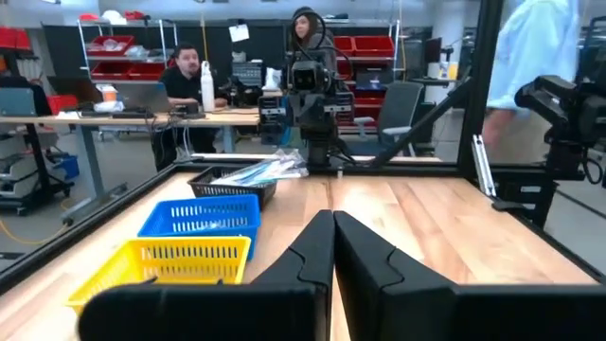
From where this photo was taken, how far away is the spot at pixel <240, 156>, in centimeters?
I'd estimate 89 centimeters.
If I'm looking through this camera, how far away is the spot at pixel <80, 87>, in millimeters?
Roughly 2292 millimeters from the viewpoint.
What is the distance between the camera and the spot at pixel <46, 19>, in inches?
153 inches or so.
